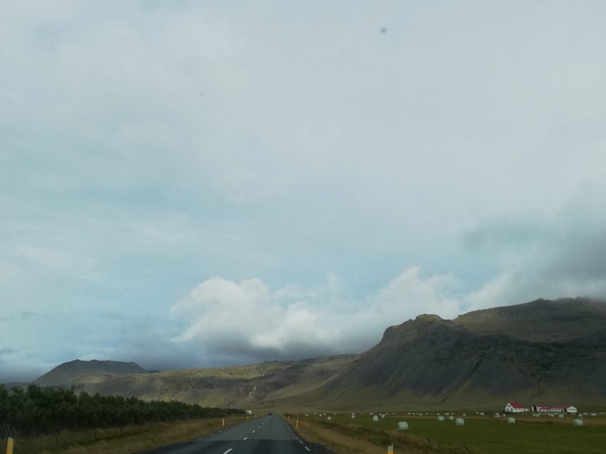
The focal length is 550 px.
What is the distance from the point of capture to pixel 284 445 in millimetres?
33225

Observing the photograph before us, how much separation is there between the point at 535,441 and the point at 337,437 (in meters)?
14.5

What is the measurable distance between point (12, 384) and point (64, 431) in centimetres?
601

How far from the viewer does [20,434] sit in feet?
115

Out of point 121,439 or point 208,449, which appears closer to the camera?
point 208,449

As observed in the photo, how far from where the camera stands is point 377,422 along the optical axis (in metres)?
78.8

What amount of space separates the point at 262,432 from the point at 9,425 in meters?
22.6

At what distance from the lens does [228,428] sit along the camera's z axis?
63.3 m

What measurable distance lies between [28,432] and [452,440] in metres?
30.2

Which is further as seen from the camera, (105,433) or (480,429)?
(480,429)

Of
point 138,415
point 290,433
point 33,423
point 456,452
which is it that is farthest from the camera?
point 138,415

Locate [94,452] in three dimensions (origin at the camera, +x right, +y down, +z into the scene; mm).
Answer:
(-10699, 11549, 27482)

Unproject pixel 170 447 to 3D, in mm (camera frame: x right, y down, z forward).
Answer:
(-8174, 13557, 33123)

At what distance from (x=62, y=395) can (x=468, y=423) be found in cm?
5235

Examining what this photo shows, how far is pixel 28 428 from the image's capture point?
119 feet

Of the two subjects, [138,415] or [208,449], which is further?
[138,415]

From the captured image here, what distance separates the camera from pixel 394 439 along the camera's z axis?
39.8 metres

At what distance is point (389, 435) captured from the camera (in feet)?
146

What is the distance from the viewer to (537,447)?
35.2 meters

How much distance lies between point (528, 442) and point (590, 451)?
740 centimetres

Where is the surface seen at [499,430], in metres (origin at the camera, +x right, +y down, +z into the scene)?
(19.29, 20.10, 53.74)

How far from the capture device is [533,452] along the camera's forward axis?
102 feet

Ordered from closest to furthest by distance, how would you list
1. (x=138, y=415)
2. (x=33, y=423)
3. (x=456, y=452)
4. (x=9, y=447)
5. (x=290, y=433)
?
(x=9, y=447) < (x=456, y=452) < (x=33, y=423) < (x=290, y=433) < (x=138, y=415)
